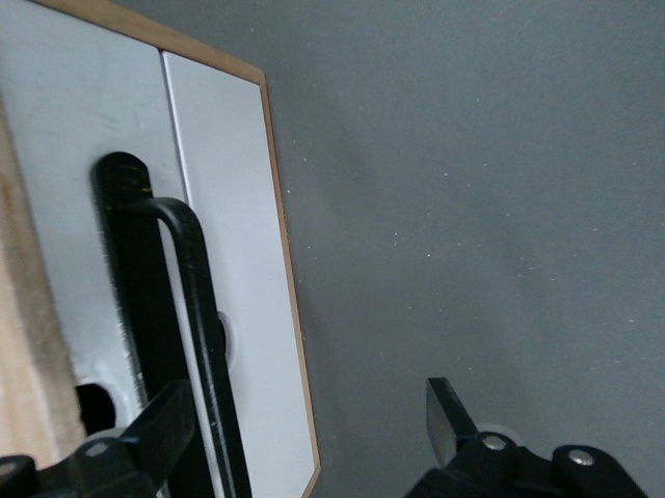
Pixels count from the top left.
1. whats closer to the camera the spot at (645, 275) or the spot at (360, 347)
The spot at (645, 275).
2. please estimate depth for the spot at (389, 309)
31.9 cm.
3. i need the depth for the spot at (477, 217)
28.4 cm.
